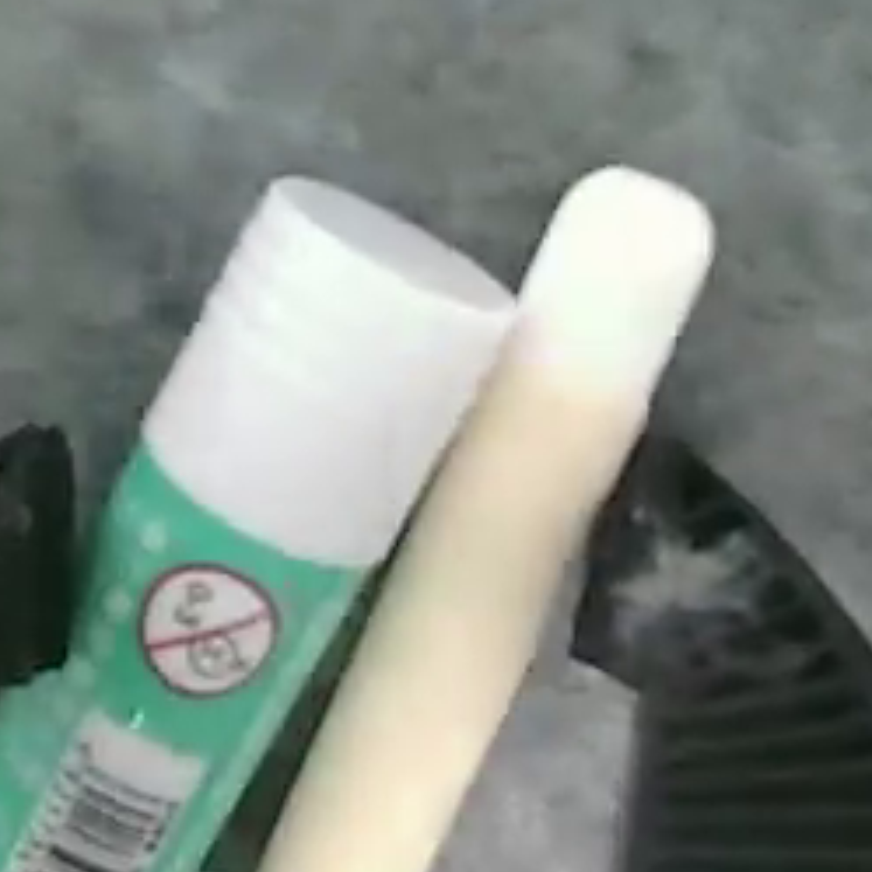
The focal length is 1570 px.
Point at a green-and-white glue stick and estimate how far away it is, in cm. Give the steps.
Position in the image: (243, 544)
Endpoints: (81, 599), (292, 709)
Span in pixels = sqrt((292 - 81)^2 + (709 - 599)^2) = 238 px
True span: about 1.8 cm
Distance from the camera = focal length * true span / span in pixels = 1570 * 1.8 / 238 = 11.9 cm
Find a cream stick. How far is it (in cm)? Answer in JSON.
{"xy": [506, 474], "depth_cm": 11.8}
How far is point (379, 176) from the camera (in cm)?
12.2
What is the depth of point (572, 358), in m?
0.12
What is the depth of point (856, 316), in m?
0.12
